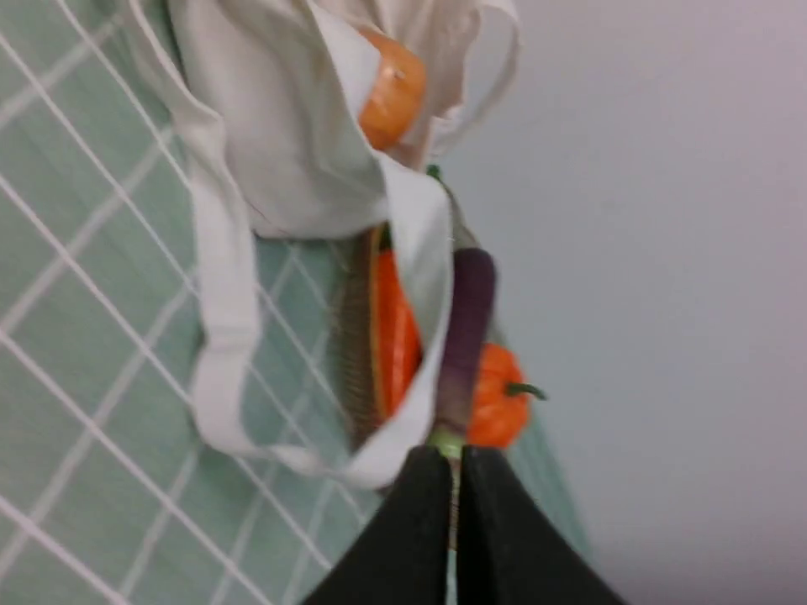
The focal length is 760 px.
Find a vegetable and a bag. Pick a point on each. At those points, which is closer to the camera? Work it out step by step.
Vegetable: at (393, 88), depth ≈ 35.1 cm
Bag: at (280, 142), depth ≈ 31.9 cm
Depths: 31.9 < 35.1
Closer: bag
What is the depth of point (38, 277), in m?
0.243
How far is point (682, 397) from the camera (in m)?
0.723
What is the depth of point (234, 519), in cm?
31.9
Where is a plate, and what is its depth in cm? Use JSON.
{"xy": [356, 336], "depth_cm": 42.8}
